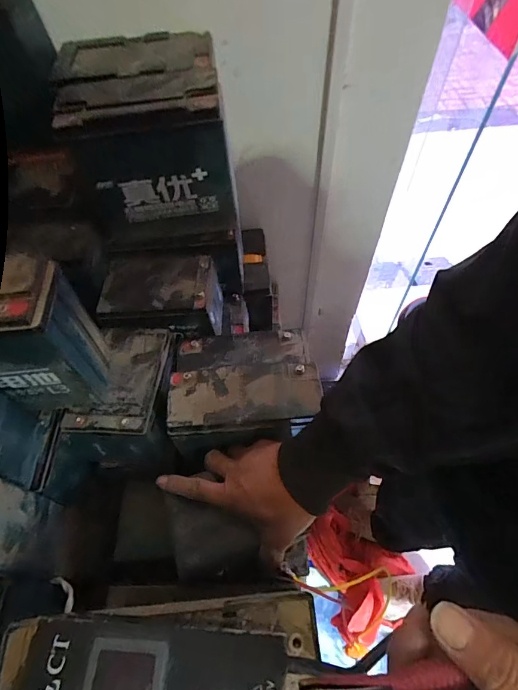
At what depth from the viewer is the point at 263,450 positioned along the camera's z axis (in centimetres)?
41.8

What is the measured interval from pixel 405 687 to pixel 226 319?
0.48 metres

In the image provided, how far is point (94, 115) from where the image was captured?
38.9 centimetres

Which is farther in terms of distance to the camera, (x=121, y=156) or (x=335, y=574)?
(x=335, y=574)

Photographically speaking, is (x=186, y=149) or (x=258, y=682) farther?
(x=186, y=149)

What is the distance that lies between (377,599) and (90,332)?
1019mm

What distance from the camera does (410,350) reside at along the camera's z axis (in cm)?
32.5

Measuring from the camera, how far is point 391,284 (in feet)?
6.42

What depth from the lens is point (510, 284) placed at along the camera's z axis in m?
0.26

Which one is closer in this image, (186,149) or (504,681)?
(504,681)

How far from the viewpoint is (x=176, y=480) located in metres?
0.42

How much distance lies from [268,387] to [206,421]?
78 millimetres

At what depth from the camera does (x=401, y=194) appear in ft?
5.61

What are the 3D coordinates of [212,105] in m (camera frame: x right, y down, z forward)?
(-0.048, -0.244, 0.395)

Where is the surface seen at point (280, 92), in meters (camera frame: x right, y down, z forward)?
(0.031, -0.356, 0.549)

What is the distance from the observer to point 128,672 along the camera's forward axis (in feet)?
0.69

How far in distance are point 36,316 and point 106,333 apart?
7.42 inches

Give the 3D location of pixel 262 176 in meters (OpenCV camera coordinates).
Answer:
(0.007, -0.288, 0.662)

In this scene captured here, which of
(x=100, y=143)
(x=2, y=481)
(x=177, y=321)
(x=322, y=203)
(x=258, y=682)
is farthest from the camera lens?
(x=322, y=203)

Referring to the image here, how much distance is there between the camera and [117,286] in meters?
0.52

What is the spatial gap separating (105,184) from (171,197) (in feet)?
0.25

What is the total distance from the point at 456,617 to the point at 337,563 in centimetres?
101.0

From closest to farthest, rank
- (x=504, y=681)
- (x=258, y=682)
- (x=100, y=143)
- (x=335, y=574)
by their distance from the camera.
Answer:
(x=504, y=681), (x=258, y=682), (x=100, y=143), (x=335, y=574)
